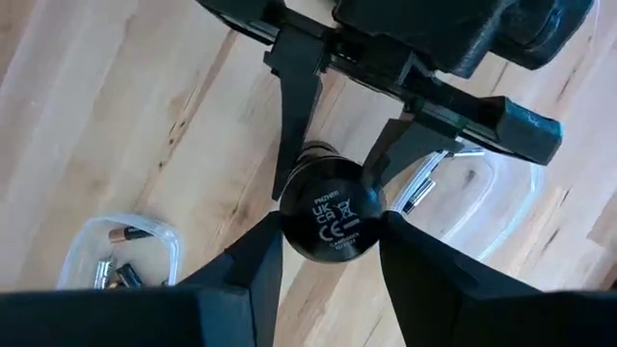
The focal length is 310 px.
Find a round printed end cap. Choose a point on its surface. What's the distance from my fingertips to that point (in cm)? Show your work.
Where the fingertips would meet: at (339, 226), depth ≈ 10.9 cm
Round printed end cap: at (333, 214), depth ≈ 10.0 cm
Ahead = object depth − fingertip depth = 10.0 − 10.9 = -0.9 cm
Right of the fingertips ≈ -0.3 cm
Down from the fingertips ≈ -0.5 cm
Straight-line distance = √(ahead² + right² + down²) = √((-0.9)² + (-0.3)² + (-0.5)²) = 1.1 cm
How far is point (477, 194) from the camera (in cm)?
33.3
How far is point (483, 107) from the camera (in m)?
0.156
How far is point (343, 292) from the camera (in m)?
0.330
